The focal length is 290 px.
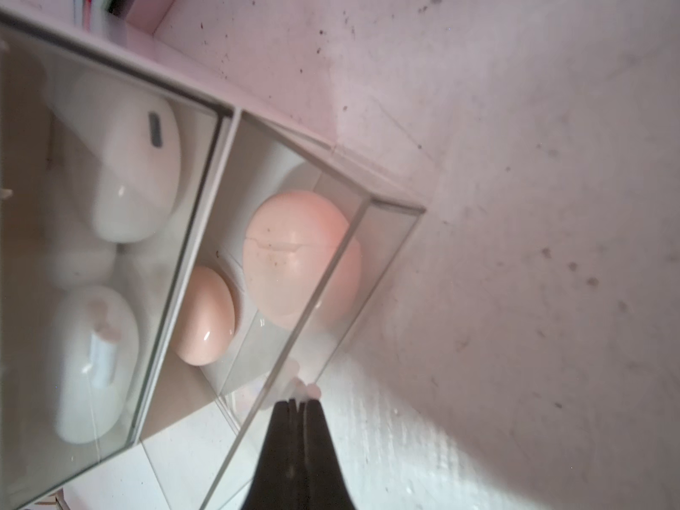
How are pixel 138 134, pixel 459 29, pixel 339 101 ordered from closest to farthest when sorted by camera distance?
pixel 138 134
pixel 459 29
pixel 339 101

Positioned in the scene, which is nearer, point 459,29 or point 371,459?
point 459,29

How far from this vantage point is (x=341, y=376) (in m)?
0.122

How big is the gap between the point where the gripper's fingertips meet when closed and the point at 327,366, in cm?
3.2

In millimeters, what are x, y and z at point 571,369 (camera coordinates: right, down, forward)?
(60, 28, 84)

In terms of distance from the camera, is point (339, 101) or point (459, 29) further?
point (339, 101)

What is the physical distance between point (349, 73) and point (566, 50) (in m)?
0.063

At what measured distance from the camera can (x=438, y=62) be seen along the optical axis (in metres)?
0.094

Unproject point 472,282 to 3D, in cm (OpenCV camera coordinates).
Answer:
(4.0, 0.8, 9.5)

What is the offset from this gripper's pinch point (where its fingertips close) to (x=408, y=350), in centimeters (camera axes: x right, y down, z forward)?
(3.6, -1.8, 1.3)

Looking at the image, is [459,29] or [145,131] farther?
[459,29]

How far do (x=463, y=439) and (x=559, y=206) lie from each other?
72 millimetres

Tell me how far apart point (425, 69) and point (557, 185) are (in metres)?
0.050

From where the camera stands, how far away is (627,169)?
0.076 metres

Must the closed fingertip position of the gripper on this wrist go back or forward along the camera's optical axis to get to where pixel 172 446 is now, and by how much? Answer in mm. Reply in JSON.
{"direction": "forward", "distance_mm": 109}

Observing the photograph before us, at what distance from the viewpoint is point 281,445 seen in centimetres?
7.2

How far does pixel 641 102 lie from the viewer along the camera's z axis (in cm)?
7.5

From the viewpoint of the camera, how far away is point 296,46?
0.120 meters

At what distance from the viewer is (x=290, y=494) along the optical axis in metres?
0.062

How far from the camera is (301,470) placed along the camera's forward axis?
0.218 ft

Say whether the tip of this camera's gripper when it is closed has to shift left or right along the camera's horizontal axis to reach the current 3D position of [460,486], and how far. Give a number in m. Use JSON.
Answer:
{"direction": "right", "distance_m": 0.051}

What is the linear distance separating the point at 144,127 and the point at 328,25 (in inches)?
3.26

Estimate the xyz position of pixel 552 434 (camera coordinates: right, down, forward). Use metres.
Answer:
(0.058, 0.046, 0.087)

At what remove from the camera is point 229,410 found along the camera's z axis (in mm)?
163

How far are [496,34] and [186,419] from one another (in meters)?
0.247

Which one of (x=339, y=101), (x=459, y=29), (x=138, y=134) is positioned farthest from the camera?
(x=339, y=101)
